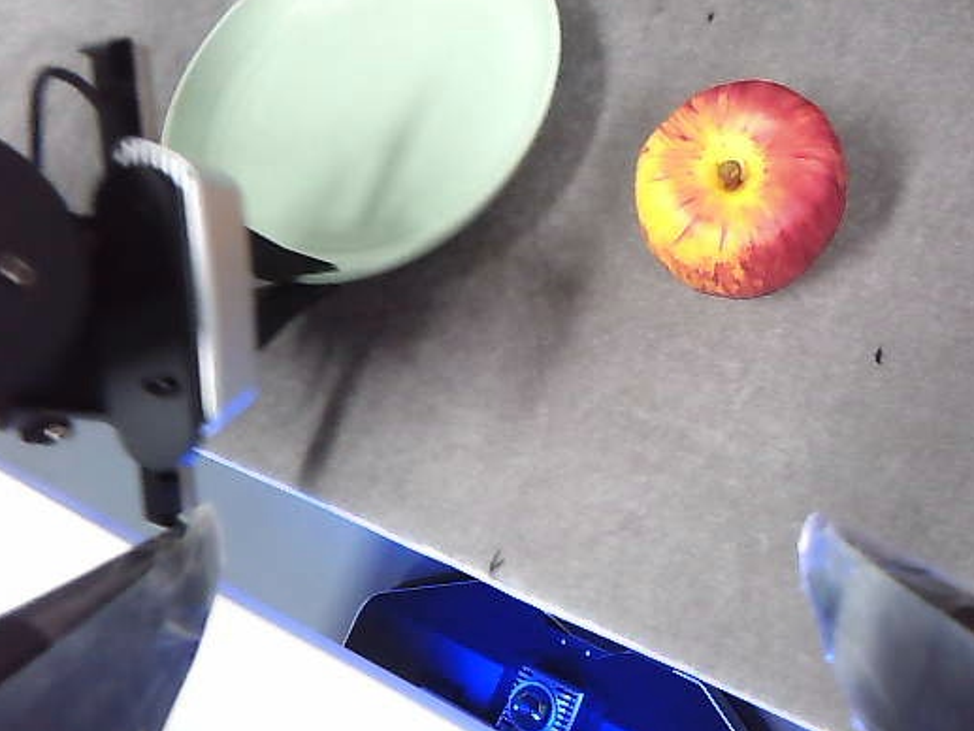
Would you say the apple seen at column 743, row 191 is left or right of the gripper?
right
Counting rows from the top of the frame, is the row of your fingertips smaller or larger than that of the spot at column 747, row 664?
smaller
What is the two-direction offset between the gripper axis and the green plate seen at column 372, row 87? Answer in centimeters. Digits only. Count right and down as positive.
(-7.1, -5.2)
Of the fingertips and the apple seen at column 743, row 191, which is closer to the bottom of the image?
the fingertips
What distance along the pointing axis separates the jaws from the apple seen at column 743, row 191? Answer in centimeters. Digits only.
16.3
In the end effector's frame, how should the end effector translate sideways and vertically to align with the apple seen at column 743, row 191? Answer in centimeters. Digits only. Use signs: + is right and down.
(7.4, -2.8)
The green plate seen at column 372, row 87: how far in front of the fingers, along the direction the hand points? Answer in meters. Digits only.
0.328
